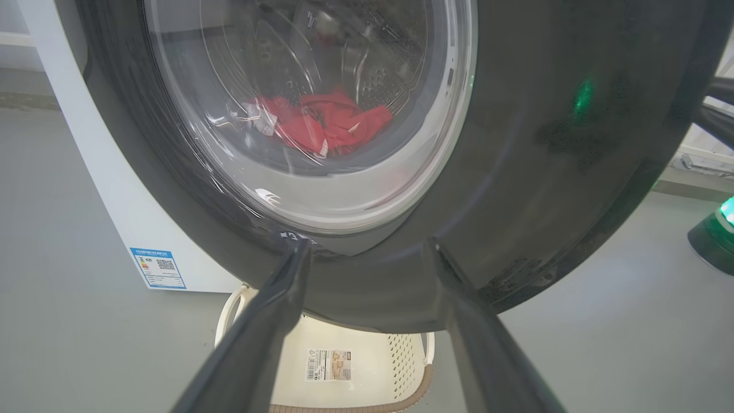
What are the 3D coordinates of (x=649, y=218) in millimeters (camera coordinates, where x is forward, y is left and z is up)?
(1203, -1273, 22)

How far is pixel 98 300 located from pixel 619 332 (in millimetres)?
1195

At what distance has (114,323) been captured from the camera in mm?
503

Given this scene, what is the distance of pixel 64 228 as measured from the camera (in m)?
0.65

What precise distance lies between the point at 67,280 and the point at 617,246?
5.254 ft

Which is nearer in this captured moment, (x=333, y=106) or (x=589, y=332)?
(x=333, y=106)

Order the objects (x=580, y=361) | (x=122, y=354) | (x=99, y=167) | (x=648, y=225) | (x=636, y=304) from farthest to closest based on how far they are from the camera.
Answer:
1. (x=648, y=225)
2. (x=636, y=304)
3. (x=580, y=361)
4. (x=122, y=354)
5. (x=99, y=167)

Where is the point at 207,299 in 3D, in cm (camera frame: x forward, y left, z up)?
(57.6, 33.6, -16.1)

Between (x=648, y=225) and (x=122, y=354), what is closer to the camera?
(x=122, y=354)

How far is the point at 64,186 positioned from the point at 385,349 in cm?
96.9

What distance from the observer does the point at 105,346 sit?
472mm

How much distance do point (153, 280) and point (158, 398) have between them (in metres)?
0.21

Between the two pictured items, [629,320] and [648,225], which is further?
[648,225]

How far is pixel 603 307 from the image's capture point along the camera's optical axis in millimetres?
743

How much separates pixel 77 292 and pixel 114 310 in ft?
0.33

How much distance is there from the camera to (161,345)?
0.49 metres

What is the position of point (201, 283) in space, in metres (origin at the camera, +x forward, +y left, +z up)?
(0.535, 0.324, -0.117)

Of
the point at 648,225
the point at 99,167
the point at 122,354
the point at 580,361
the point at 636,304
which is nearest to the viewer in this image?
the point at 99,167

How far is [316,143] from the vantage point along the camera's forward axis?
0.43 m

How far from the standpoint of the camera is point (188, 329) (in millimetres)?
523

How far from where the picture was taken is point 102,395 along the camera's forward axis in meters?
0.42

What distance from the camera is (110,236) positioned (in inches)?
25.71

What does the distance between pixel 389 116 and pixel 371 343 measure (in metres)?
0.43
